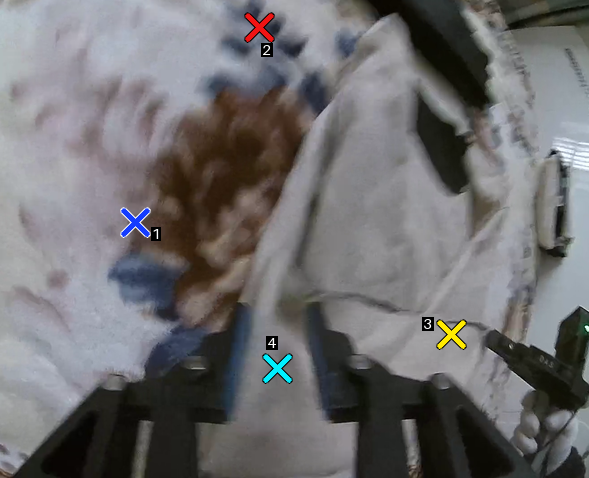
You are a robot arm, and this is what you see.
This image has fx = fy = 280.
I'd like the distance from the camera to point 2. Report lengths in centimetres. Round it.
15 centimeters
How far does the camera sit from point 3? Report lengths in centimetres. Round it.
24 centimeters
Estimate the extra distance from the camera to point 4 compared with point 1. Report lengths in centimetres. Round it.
3 centimeters
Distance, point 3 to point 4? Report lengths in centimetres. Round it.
20 centimeters
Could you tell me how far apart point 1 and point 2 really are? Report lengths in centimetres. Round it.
15 centimeters
